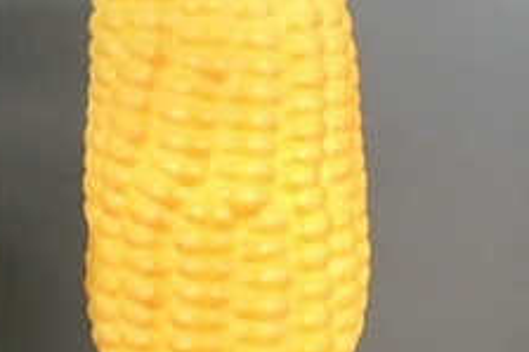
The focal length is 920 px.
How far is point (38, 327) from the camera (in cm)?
35.8
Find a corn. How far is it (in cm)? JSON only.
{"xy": [225, 150], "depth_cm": 12.3}
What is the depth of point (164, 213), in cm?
12.6
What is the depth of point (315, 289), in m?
0.128
